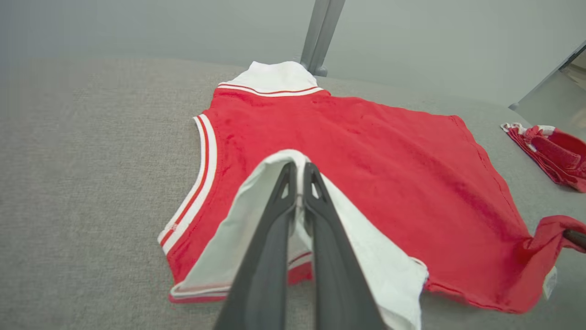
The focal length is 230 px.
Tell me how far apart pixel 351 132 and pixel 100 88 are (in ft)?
1.091

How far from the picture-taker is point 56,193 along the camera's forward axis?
0.184 m

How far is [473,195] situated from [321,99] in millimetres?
239

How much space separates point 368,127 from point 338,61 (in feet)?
1.532

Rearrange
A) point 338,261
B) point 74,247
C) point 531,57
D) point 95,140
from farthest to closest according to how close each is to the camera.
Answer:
1. point 531,57
2. point 95,140
3. point 74,247
4. point 338,261

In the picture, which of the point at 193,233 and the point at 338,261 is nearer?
the point at 338,261

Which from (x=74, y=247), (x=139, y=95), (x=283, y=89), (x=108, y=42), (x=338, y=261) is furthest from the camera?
(x=108, y=42)

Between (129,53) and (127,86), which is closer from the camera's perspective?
(127,86)

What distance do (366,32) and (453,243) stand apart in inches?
24.31

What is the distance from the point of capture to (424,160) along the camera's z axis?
30.0 centimetres

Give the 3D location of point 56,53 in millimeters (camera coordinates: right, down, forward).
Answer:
(-633, -275, 556)

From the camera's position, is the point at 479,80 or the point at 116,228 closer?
the point at 116,228

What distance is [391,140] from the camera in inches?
12.39

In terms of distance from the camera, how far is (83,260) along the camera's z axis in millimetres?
160

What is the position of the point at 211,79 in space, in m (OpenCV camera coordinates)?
(-0.121, -0.116, 0.331)

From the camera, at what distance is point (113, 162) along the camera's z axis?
0.212 metres

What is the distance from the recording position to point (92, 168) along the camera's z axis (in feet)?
0.670

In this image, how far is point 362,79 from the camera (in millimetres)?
773

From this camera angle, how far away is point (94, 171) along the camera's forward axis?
203 mm

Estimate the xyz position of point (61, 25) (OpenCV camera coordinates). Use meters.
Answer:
(-0.576, -0.327, 0.515)

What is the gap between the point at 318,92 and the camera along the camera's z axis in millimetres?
345

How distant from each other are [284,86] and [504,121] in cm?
51.1

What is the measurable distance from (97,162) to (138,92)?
0.113 meters
